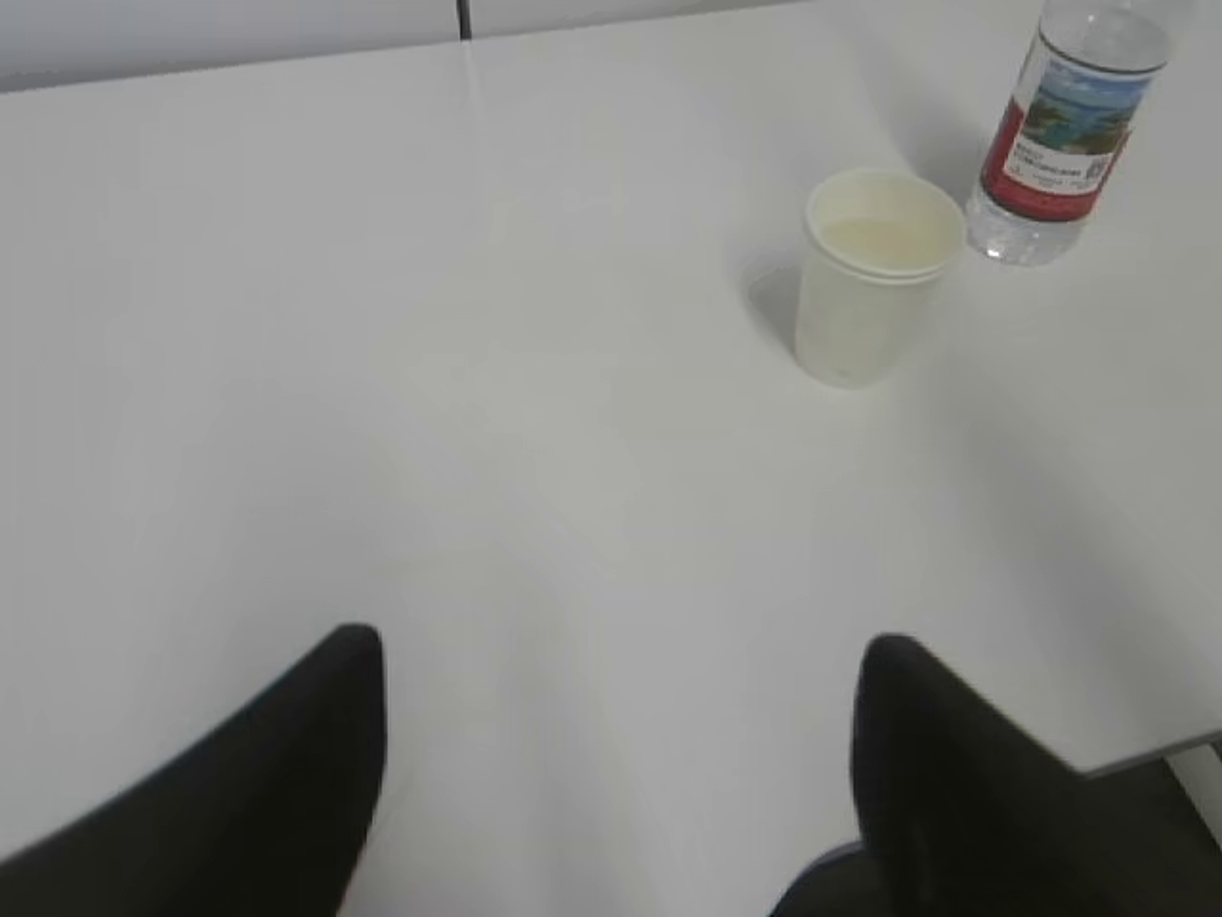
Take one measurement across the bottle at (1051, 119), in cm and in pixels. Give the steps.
Physical span ≈ 5.9 cm
Edges: (1009, 103), (1123, 147)
Span in the image = √((1123 − 1009)² + (147 − 103)²) = 122 px
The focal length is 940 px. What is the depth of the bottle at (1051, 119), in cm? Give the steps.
Distance = focal length × physical span / span in the image = 940 × 5.9 / 122 = 45.5 cm
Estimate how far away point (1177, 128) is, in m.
0.626
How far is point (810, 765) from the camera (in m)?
0.341
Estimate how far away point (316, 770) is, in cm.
9.5
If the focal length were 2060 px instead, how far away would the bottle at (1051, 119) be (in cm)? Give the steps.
Distance = focal length × physical span / span in the image = 2060 × 5.9 / 122 = 99.6 cm
